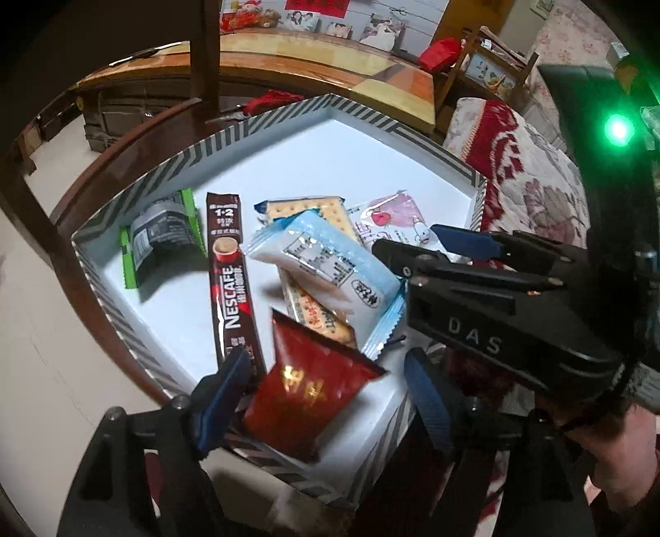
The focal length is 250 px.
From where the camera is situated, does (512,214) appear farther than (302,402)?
Yes

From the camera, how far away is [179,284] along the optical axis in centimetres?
13.9

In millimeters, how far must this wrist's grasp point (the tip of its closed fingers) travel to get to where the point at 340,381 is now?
29

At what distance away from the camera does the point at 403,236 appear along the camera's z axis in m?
0.180

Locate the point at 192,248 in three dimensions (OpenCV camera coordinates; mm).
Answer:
(-89, -24, 151)

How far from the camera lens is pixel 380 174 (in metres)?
0.234

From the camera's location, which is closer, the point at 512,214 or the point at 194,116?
the point at 194,116

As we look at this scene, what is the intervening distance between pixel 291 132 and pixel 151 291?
0.695 feet

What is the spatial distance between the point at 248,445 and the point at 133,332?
88 millimetres

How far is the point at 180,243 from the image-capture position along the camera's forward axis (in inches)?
5.29

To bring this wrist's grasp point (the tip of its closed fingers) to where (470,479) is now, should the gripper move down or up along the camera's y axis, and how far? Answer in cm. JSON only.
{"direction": "down", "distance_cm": 2.2}

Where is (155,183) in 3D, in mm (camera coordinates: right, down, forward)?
(-126, -74, 144)

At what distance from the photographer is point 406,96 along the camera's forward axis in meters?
0.406

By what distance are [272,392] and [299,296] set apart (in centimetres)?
5.2

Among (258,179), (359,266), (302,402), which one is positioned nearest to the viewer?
(302,402)

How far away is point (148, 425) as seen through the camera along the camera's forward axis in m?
0.058

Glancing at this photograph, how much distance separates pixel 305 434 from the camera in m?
0.102

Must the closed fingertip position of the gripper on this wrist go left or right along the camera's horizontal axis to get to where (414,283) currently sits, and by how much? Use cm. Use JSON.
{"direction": "right", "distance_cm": 3.1}

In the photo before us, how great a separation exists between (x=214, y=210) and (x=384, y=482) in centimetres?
21.0

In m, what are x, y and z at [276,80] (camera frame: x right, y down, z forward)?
(-0.097, -0.391, 0.364)

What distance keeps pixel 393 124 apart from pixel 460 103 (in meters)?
0.517

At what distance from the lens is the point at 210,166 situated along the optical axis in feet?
0.605

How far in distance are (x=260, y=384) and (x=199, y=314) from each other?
55 mm

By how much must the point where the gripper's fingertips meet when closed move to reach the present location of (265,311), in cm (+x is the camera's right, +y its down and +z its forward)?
(-3.5, -1.9, 1.2)

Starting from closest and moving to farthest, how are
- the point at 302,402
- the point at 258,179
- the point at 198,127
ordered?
the point at 302,402
the point at 258,179
the point at 198,127

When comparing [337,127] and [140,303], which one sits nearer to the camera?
[140,303]

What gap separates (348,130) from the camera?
0.269m
